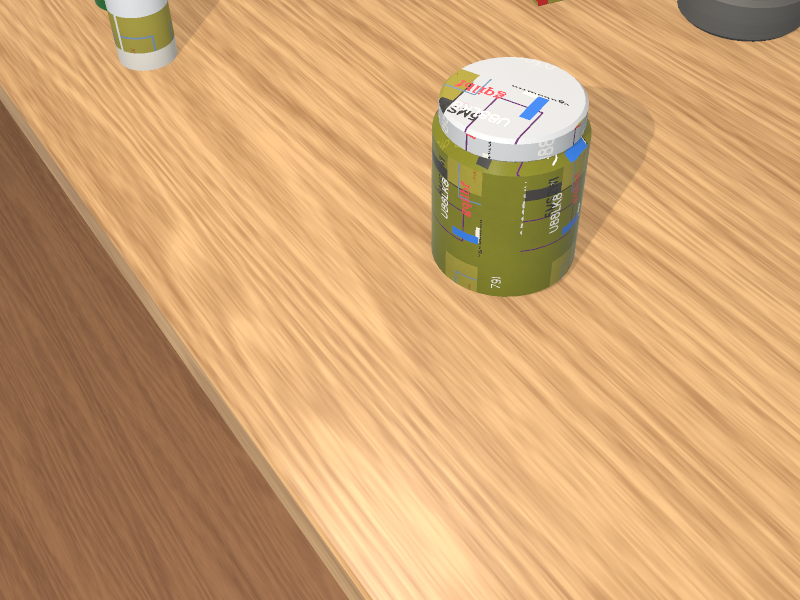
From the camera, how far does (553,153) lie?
53.3 centimetres

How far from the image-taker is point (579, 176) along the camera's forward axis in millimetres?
558

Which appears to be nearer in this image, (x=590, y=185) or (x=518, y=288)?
(x=518, y=288)

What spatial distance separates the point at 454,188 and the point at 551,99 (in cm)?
7.0

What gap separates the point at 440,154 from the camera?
1.821ft

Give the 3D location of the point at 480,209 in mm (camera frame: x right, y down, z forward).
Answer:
(43, -49, 555)

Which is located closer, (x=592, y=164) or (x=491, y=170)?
(x=491, y=170)

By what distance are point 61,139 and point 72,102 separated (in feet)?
0.147

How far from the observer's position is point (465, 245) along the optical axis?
57.9 centimetres

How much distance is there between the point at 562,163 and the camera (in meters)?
0.539

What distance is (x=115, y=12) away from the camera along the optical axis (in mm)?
749

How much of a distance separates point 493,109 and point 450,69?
244 millimetres

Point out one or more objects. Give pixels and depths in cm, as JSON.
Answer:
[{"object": "jar", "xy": [508, 175], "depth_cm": 53.4}]

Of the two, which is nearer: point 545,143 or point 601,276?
point 545,143

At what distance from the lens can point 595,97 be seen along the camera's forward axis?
2.448 feet

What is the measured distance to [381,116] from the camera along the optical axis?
73.4 cm

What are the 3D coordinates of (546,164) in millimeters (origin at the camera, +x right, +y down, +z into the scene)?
(76, -70, 536)

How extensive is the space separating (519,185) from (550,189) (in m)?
0.019
